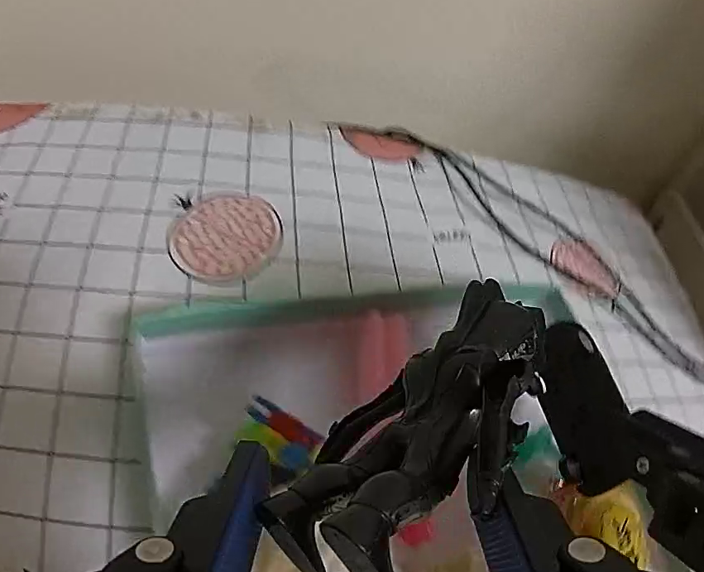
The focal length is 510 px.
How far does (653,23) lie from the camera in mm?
359

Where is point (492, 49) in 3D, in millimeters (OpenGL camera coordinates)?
(116, 201, -384)

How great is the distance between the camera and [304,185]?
0.325m

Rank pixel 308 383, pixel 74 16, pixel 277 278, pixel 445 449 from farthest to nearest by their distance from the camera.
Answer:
1. pixel 74 16
2. pixel 277 278
3. pixel 308 383
4. pixel 445 449

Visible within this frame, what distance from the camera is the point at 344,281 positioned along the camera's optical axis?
0.284 m

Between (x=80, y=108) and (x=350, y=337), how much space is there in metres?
0.262

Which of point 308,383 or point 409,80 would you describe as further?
point 409,80

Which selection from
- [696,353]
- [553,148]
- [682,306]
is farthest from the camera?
[553,148]

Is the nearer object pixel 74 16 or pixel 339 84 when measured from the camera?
pixel 74 16

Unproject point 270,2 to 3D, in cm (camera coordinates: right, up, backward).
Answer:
(-6.1, 21.2, -33.6)

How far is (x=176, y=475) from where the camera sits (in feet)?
0.622

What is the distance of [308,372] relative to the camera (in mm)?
236

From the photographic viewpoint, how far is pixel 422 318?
265 millimetres

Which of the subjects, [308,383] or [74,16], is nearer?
[308,383]

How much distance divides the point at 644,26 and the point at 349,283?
1.197 feet

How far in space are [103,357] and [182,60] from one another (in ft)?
0.833

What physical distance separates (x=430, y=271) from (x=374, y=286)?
1.65 inches

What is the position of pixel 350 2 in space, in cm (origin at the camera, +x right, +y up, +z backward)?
(-0.2, 21.6, -34.4)

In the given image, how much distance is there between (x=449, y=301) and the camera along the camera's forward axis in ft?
0.876

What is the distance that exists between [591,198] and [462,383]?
0.377m

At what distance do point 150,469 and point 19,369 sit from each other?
0.090 m

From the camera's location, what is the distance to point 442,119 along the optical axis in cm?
43.2

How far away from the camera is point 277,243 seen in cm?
28.8
